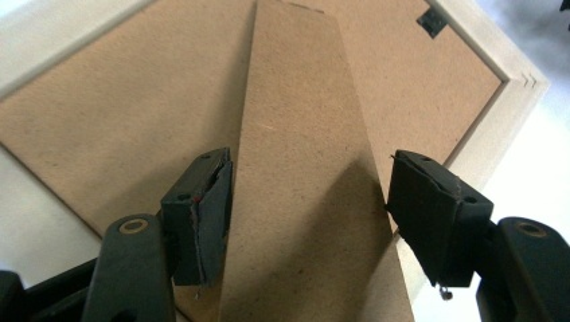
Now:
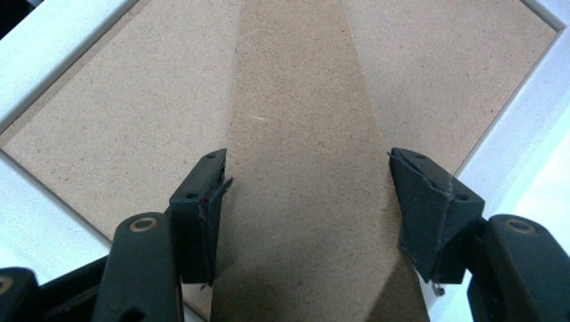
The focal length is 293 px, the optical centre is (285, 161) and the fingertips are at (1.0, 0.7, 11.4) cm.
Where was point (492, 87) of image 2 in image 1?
[456, 120]
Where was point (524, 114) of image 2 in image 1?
[482, 144]
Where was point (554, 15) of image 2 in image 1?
[502, 70]
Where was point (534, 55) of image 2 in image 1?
[486, 99]
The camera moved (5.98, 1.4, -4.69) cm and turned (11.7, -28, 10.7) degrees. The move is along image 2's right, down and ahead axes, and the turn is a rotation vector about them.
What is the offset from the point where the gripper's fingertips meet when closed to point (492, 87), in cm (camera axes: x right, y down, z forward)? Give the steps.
Same point in image 1: (456, 120)
Lens distortion: small
With the camera's turn undone = (456, 120) rotated by (-11.7, 28, -10.7) degrees = (731, 107)
Shift in x = 731 − 492 = 239 px
Pixels from centre = 731 − 285 = 446 px
Depth = (focal length × move right − pixels from centre × move ahead) ÷ shift = (293 × 5.98 − 446 × (-4.69)) ÷ 239 = (1752.14 − (-2091.74)) ÷ 239 = 3843.88 ÷ 239 = 16.1 cm
Right of the camera = (x − centre x) × depth ÷ focal length = (492 − 285) × 16.1 ÷ 293 = 11.4 cm
Down from the camera = (y − centre y) × depth ÷ focal length = (87 − 161) × 16.1 ÷ 293 = -4.1 cm
Offset = (right, down, depth) − fingertips = (11.4, -4.1, 16.1) − (1.0, 0.7, 11.4) = (10.4, -4.8, 4.7) cm
Between the fingers? no
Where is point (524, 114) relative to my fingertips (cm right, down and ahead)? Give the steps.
Same point in image 1: (482, 144)
Lens distortion: small
With the camera's turn undone = (482, 144) rotated by (-11.7, 28, -10.7) degrees = (821, 131)
Shift in x = 821 − 524 = 297 px
Pixels from centre = 821 − 285 = 536 px
Depth = (focal length × move right − pixels from centre × move ahead) ÷ shift = (293 × 5.98 − 536 × (-4.69)) ÷ 297 = (1752.14 − (-2513.84)) ÷ 297 = 4265.98 ÷ 297 = 14.4 cm
Right of the camera ≈ 12.0 cm
Down from the camera ≈ -2.3 cm
Offset = (right, down, depth) − fingertips = (12.0, -2.3, 14.4) − (1.0, 0.7, 11.4) = (11.0, -3.0, 3.0) cm
Between the fingers? no
